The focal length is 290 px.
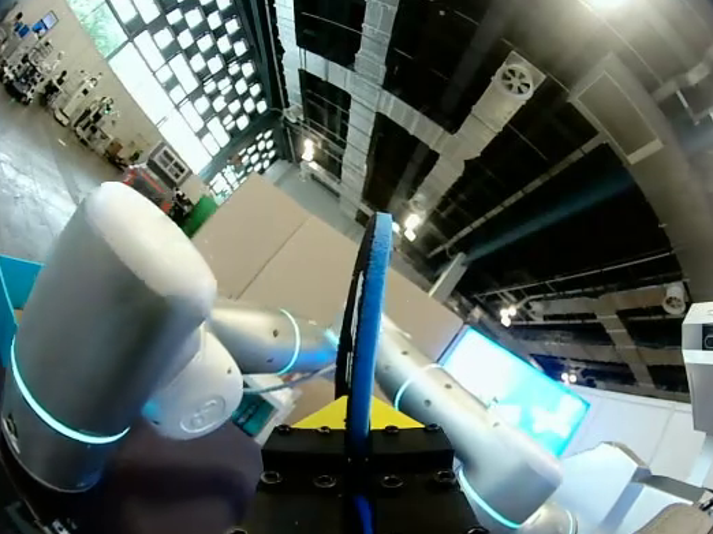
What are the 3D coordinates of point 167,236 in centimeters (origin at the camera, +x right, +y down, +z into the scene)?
(-8.9, -1.6, 11.5)

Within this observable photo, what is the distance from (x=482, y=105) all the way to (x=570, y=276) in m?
4.582

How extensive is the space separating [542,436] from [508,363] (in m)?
0.535

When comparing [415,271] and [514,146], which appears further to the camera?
[415,271]

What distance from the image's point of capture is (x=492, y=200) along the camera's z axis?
629.4cm

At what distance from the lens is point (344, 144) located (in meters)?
8.165

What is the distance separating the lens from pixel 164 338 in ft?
0.356

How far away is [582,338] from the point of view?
21.643 ft

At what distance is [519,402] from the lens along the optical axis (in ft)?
4.671

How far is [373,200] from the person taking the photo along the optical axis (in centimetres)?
930.3

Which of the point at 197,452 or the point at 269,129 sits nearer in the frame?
the point at 197,452

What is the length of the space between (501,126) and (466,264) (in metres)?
4.431

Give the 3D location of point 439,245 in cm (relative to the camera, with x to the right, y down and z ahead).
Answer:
(262.3, -71.5, 893.7)

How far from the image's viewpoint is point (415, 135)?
595.8 cm

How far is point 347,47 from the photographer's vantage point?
16.887ft

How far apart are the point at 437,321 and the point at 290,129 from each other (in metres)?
8.974

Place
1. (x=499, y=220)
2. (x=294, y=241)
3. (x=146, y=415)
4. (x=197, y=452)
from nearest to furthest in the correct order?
(x=146, y=415) < (x=197, y=452) < (x=294, y=241) < (x=499, y=220)

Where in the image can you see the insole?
(366,294)
